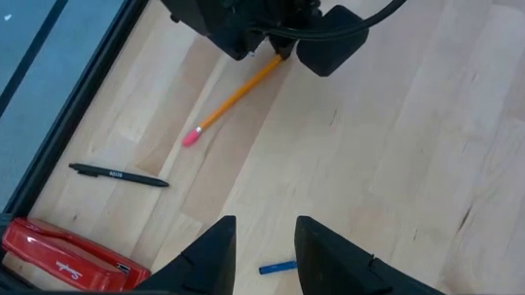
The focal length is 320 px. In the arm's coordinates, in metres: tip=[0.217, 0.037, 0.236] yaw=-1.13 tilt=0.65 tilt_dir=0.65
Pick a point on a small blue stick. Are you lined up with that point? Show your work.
Small blue stick: at (267, 269)
Spot straight below the gripper: (285, 258)
Gap right in the image ≈ -0.021 m
Gap up in the image ≈ -0.011 m
Image right, in the arm's axes = (cos(yaw), sin(yaw)) = (cos(-1.13), sin(-1.13)) = (0.427, -0.904)
Image up, in the arm's axes = (-sin(yaw), cos(yaw)) = (0.904, 0.427)
Move = gap right × image right + gap up × image up = -0.021 × (0.427, -0.904) + (-0.011) × (0.904, 0.427) = (-0.019, 0.014) m
New position = tip + move = (0.217, 0.037) + (-0.019, 0.014) = (0.198, 0.051) m
Distance to move = √((-0.019)² + 0.014²) = 0.024 m
Lined up (within 0.02 m)? 0.024 ≥ 0.02, so no
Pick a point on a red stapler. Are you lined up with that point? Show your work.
Red stapler: at (85, 264)
Spot straight below the gripper: (285, 258)
Gap right in the image ≈ -0.210 m
Gap up in the image ≈ -0.006 m
Image right, in the arm's axes = (cos(yaw), sin(yaw)) = (cos(-1.13), sin(-1.13)) = (0.427, -0.904)
Image up, in the arm's axes = (-sin(yaw), cos(yaw)) = (0.904, 0.427)
Move = gap right × image right + gap up × image up = -0.210 × (0.427, -0.904) + (-0.006) × (0.904, 0.427) = (-0.095, 0.187) m
New position = tip + move = (0.217, 0.037) + (-0.095, 0.187) = (0.122, 0.224) m
Distance to move = √((-0.095)² + 0.187²) = 0.210 m
Lined up (within 0.02 m)? 0.210 ≥ 0.02, so no
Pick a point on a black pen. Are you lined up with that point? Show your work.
Black pen: at (85, 169)
Spot straight below the gripper: (285, 258)
Gap right in the image ≈ -0.258 m
Gap up in the image ≈ 0.115 m
Image right, in the arm's axes = (cos(yaw), sin(yaw)) = (cos(-1.13), sin(-1.13)) = (0.427, -0.904)
Image up, in the arm's axes = (-sin(yaw), cos(yaw)) = (0.904, 0.427)
Move = gap right × image right + gap up × image up = -0.258 × (0.427, -0.904) + 0.115 × (0.904, 0.427) = (-0.006, 0.282) m
New position = tip + move = (0.217, 0.037) + (-0.006, 0.282) = (0.211, 0.319) m
Distance to move = √((-0.006)² + 0.282²) = 0.282 m
Lined up (within 0.02 m)? 0.282 ≥ 0.02, so no
